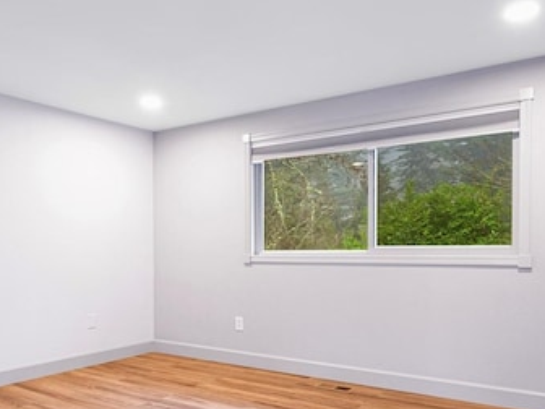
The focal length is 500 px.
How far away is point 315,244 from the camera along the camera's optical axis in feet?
14.4

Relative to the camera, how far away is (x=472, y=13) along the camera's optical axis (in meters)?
2.80

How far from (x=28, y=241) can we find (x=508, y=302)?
365cm

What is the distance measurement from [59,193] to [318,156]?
7.48 feet

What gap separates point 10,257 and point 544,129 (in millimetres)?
3959

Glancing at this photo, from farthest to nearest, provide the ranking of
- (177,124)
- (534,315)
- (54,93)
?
(177,124), (54,93), (534,315)

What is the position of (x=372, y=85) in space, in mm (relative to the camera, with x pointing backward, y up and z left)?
(-3930, 875, -736)

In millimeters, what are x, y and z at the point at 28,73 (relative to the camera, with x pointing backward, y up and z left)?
(-3527, 901, 1707)

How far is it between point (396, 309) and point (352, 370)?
2.00 feet

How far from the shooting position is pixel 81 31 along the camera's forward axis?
2.89m

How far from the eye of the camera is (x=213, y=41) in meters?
3.07

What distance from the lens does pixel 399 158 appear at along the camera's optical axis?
158 inches

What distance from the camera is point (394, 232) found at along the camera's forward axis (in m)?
3.97

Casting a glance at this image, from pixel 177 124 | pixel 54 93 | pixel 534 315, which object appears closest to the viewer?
pixel 534 315

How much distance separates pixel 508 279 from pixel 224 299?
7.84 feet

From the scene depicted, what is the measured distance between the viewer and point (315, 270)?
4.17 m

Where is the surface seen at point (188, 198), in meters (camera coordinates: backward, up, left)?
(-4.97, 0.04, 0.83)

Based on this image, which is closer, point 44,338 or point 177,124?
point 44,338

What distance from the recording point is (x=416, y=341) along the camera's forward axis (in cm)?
366

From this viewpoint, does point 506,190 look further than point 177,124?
No

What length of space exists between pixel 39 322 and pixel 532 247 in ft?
12.3

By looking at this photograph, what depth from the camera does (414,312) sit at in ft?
12.1
